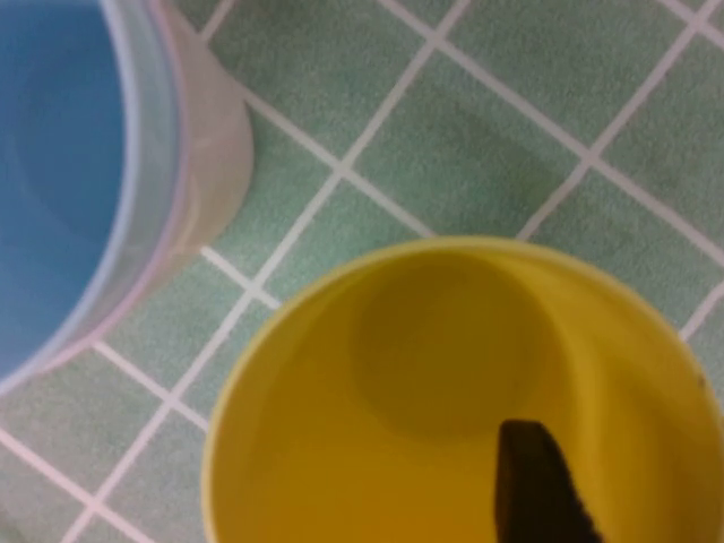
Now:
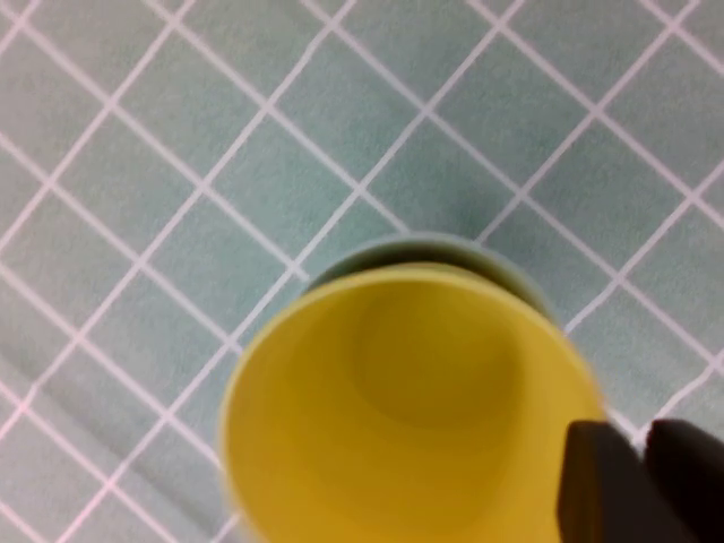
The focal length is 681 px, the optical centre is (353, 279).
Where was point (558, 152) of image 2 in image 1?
out of view
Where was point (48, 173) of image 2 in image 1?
out of view
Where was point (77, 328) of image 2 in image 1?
out of view
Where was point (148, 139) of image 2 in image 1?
out of view
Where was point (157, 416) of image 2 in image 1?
out of view
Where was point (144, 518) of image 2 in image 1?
out of view
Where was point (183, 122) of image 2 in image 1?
out of view
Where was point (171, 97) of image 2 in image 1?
out of view
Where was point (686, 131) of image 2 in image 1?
out of view
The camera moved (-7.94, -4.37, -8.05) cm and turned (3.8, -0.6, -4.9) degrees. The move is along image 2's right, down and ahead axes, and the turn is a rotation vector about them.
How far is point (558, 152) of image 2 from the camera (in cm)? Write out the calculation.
Match in image 1: out of view, so can't triangulate
Estimated depth ~ 26.3 cm
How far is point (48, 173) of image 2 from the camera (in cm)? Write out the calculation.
Match in image 1: out of view, so can't triangulate
Estimated depth ~ 28.2 cm
